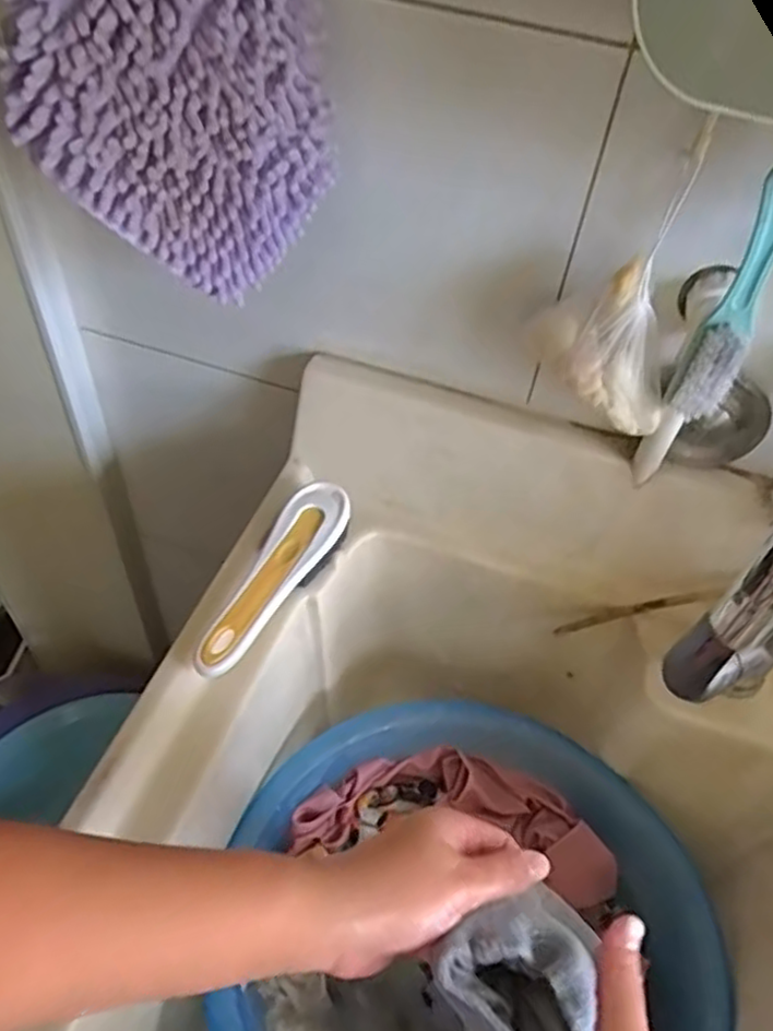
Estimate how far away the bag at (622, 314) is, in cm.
45.8
